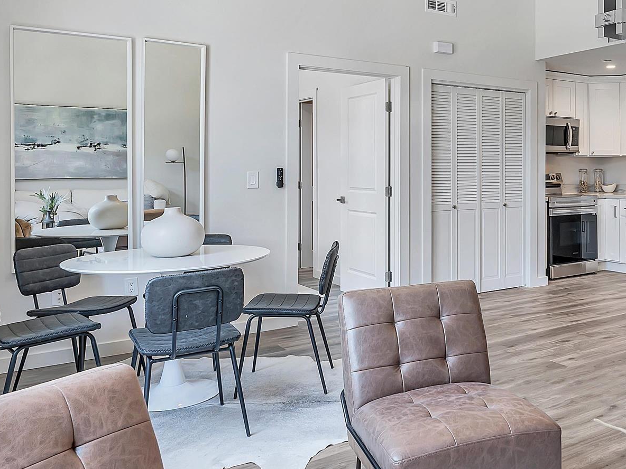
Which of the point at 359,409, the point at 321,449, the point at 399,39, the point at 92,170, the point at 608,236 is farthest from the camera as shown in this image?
the point at 608,236

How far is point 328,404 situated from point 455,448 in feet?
5.63

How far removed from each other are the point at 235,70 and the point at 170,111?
554 mm

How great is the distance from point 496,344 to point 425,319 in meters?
2.31

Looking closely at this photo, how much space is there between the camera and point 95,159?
4.91 metres

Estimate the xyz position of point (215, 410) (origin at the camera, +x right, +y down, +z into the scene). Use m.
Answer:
(-0.43, 0.86, 3.78)

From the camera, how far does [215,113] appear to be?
17.0 feet

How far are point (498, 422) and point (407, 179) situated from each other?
3.98m

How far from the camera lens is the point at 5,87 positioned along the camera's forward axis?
4676mm

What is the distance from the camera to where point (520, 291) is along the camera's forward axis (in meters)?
6.35

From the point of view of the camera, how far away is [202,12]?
5.08 metres

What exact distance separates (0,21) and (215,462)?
121 inches

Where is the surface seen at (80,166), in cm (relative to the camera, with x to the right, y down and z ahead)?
(-142, -47, 488)

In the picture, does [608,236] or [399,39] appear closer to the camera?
[399,39]

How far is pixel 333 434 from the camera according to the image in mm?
3320

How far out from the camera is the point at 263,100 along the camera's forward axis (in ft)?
17.4

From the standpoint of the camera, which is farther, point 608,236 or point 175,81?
point 608,236

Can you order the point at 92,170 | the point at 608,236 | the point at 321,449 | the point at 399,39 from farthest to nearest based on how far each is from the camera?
the point at 608,236
the point at 399,39
the point at 92,170
the point at 321,449

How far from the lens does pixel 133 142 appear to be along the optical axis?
16.3ft

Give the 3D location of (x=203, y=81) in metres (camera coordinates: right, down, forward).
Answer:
(-0.73, -1.11, 5.11)

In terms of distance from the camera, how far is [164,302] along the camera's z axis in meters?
3.42

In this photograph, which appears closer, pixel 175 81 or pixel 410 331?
pixel 410 331

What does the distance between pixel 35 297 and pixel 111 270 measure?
2.47 ft
